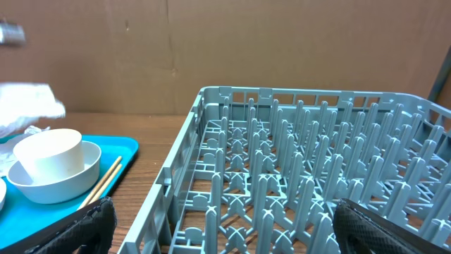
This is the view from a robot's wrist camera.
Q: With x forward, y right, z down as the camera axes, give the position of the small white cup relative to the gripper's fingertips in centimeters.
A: (21.1, -23.8, 0.0)
